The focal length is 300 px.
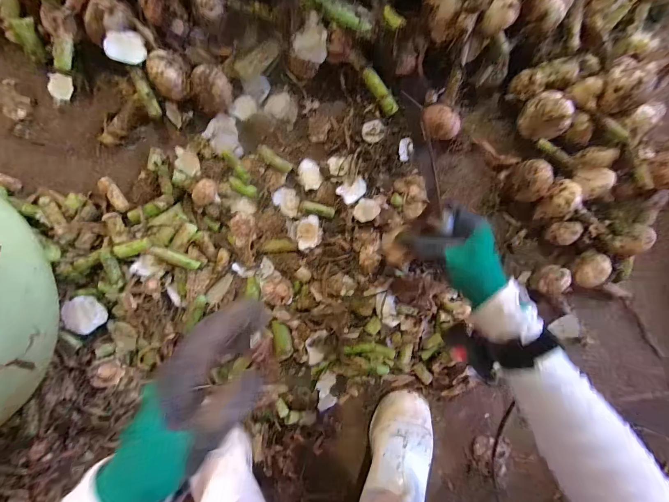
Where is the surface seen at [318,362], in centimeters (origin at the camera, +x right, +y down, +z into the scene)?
(-2.3, 15.8, 42.5)

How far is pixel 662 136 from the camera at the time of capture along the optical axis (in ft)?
1.70

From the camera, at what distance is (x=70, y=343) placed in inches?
16.27

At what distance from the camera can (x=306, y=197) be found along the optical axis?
17.55 inches

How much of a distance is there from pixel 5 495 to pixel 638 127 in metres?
1.01

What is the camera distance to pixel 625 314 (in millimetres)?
496

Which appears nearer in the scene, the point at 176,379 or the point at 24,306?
the point at 176,379

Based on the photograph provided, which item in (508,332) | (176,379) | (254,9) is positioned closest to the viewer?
(176,379)

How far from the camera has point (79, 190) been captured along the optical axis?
41.5 centimetres

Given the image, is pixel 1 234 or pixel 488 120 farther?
pixel 488 120

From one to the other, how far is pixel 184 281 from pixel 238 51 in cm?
31.5

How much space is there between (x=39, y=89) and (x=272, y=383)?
20.13 inches

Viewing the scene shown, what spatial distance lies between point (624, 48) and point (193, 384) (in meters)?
0.71

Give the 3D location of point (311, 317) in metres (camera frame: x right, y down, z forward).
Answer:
(-0.032, 0.094, 0.424)

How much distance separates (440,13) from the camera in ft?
1.14

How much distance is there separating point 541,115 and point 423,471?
1.802 feet

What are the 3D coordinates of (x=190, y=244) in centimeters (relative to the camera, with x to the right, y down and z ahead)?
(-19.6, -0.9, 40.8)

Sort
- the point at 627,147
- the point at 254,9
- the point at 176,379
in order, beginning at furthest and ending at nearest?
the point at 627,147 → the point at 254,9 → the point at 176,379

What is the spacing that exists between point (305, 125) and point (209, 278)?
10.06 inches

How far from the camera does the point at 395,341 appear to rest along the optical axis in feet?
1.46

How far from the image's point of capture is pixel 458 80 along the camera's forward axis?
0.41m

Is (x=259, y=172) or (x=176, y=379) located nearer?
(x=176, y=379)

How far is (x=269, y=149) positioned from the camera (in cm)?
42.1
